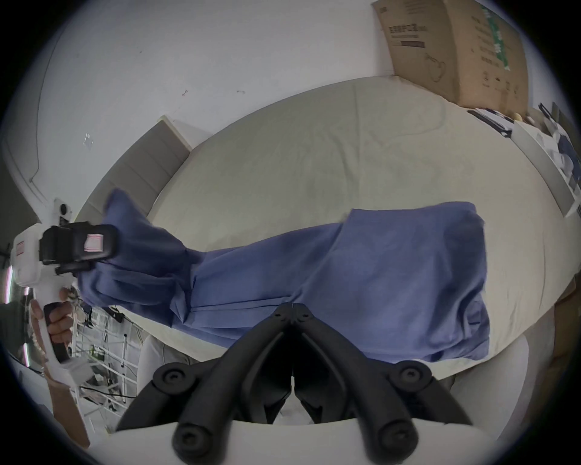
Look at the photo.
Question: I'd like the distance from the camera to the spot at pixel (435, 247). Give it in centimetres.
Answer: around 15.0 centimeters

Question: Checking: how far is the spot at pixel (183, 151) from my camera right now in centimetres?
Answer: around 101.4 centimeters

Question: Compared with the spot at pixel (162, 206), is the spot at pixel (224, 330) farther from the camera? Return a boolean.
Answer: false

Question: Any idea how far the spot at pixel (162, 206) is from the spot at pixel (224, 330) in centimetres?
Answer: around 69.9 centimeters

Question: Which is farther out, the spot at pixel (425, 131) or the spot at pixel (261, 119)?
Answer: the spot at pixel (261, 119)

